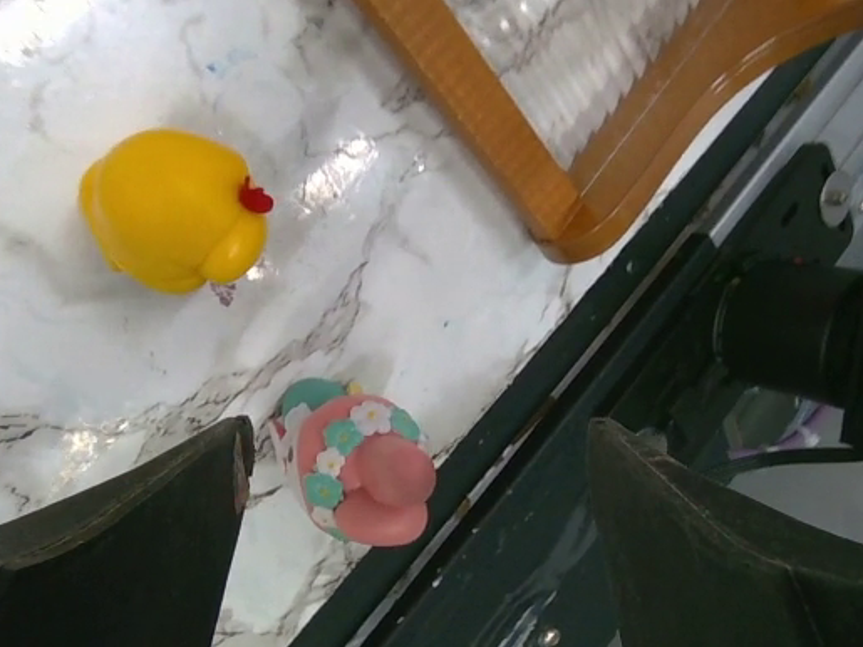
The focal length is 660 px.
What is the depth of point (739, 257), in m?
0.321
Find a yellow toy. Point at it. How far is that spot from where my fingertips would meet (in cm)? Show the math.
Where the fingertips would meet: pixel (417, 432), depth: about 14.9 cm
Yellow toy: pixel (175, 208), depth: about 14.0 cm
Forward = object depth - fingertip depth = 14.0 - 14.9 = -0.9 cm
Right of the fingertips: about -5.2 cm
Down from the fingertips: about -4.9 cm
Distance = sqrt(forward^2 + right^2 + down^2) = sqrt((-0.9)^2 + (-5.2)^2 + (-4.9)^2) = 7.2 cm
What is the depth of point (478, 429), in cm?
27.0
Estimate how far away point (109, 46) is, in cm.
17.2
